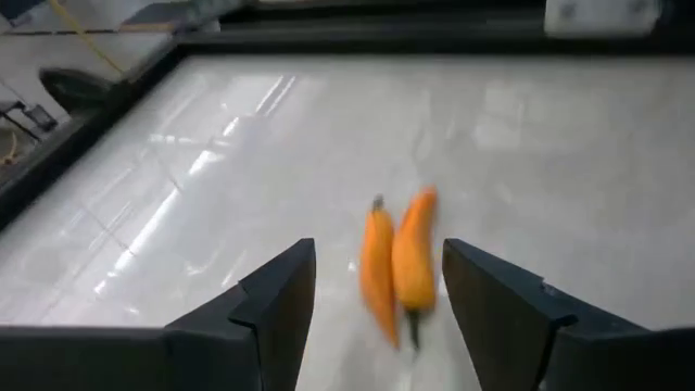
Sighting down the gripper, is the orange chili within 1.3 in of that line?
Yep.
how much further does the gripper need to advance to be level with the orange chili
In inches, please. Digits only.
0.6
